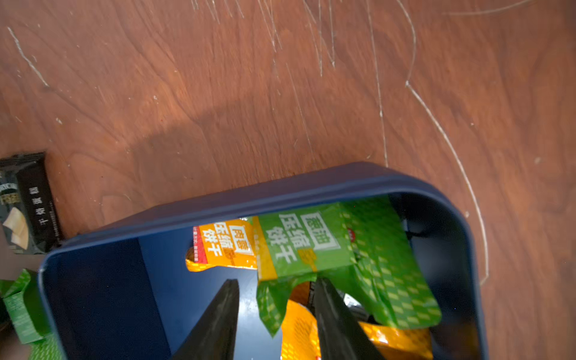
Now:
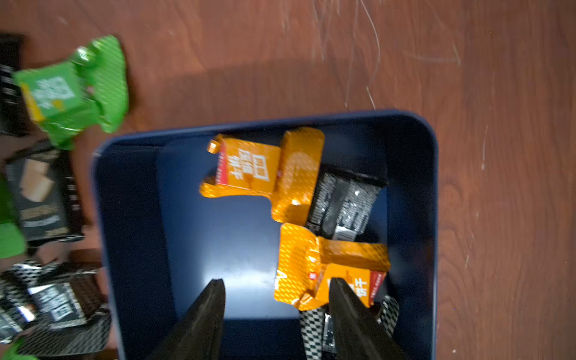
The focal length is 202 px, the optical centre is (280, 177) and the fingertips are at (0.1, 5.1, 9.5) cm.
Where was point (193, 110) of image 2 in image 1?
[190, 168]
